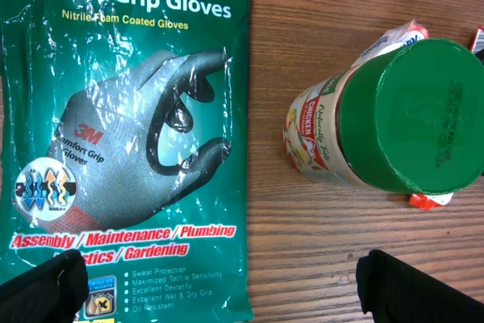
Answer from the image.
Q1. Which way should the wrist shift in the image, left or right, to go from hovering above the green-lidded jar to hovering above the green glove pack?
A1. Left

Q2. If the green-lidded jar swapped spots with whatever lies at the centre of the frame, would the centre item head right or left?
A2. Right

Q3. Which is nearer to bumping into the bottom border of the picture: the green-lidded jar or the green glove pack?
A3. The green-lidded jar

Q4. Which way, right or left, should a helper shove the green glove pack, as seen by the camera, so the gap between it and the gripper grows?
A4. Left

